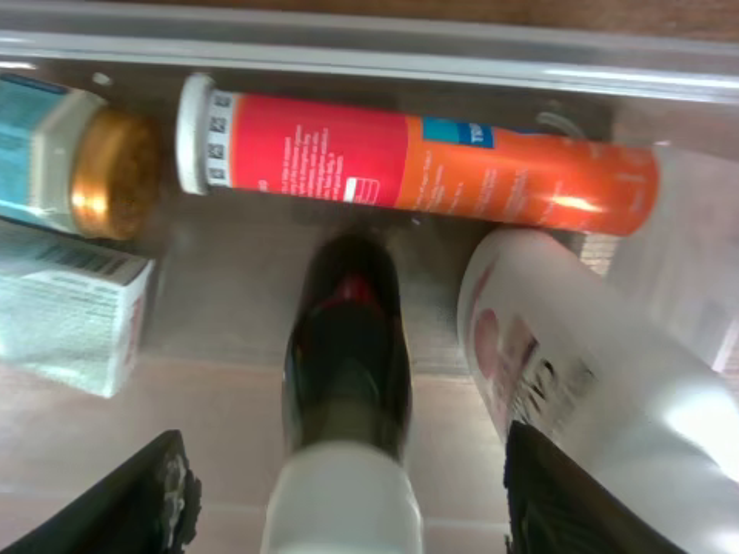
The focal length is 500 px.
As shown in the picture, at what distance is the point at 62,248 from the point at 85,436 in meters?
0.10

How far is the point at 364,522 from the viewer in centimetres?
8.6

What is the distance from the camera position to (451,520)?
24.2cm

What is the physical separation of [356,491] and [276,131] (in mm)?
93

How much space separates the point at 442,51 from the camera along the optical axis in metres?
0.16

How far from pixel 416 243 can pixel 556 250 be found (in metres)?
0.05

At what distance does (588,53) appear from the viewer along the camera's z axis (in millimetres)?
163

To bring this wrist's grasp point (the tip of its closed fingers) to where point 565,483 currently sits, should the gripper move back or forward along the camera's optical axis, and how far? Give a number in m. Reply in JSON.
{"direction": "back", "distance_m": 0.021}

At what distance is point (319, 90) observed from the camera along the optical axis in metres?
0.16

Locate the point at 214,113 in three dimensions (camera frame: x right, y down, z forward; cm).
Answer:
(-4.2, -4.5, 13.2)

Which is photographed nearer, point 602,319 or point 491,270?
point 602,319

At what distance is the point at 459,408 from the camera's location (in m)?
0.22

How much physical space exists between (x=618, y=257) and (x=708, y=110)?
0.06 m

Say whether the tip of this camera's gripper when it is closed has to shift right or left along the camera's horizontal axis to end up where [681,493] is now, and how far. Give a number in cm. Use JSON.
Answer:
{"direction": "right", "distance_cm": 6.2}

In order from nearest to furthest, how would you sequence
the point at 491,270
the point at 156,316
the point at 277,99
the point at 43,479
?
the point at 277,99, the point at 491,270, the point at 156,316, the point at 43,479

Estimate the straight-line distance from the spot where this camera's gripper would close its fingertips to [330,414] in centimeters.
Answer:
1.9

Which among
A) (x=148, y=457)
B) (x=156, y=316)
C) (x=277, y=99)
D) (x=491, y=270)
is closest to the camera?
(x=148, y=457)

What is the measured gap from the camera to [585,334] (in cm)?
11.7

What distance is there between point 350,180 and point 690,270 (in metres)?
0.14

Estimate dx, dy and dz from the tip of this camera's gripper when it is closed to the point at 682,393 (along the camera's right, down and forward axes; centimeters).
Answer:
(6.5, -1.3, 0.1)

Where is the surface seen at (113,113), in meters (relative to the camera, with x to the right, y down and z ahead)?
(-0.075, -0.048, 0.140)

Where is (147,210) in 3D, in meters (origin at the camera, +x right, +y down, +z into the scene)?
(-0.074, -0.022, 0.160)

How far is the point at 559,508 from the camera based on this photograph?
0.07 metres

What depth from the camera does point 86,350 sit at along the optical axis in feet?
0.53

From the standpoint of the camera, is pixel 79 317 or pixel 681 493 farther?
pixel 79 317

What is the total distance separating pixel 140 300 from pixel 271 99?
85 mm

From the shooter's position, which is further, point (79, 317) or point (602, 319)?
point (79, 317)
